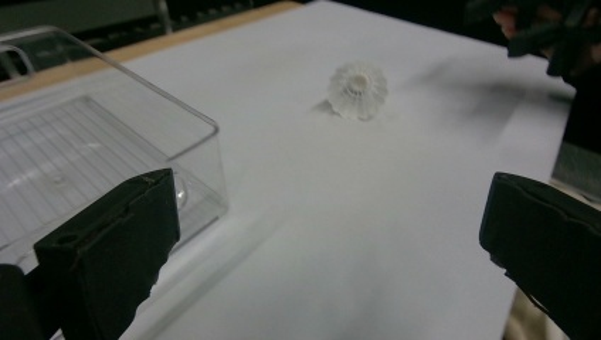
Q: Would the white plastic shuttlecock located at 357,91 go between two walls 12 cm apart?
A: yes
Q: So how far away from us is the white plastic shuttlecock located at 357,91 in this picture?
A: approx. 34.0 cm
